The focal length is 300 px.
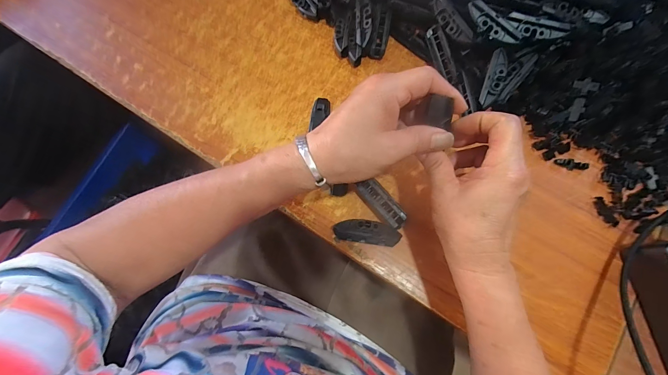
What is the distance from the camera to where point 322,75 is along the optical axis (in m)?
0.392

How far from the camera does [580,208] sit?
334 mm

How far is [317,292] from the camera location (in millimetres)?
419

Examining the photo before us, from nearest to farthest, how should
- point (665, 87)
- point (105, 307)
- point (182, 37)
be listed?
point (105, 307) < point (665, 87) < point (182, 37)

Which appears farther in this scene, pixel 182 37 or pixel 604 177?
pixel 182 37

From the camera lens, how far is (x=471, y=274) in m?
0.229

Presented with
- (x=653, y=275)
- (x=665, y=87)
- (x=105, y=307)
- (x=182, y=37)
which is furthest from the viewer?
(x=182, y=37)

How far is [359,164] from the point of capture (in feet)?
0.753

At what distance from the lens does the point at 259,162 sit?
237mm

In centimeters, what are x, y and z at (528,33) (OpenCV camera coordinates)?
(22.3, -17.6, 34.1)

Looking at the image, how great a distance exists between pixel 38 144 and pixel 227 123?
0.473 m

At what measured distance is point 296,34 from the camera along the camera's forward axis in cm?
41.2

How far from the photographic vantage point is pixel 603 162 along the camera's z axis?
0.345 m

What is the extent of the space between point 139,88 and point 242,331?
337 millimetres

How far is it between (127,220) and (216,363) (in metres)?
0.144

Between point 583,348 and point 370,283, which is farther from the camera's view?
point 370,283

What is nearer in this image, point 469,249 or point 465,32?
point 469,249

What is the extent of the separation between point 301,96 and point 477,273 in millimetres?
285

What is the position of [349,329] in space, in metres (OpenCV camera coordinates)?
(0.021, 0.184, 0.387)

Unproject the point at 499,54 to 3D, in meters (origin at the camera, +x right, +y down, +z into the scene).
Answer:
(0.193, -0.155, 0.345)

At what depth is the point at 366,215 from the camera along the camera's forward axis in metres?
0.339

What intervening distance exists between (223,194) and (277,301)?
20.8 centimetres

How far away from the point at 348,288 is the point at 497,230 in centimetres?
25.4
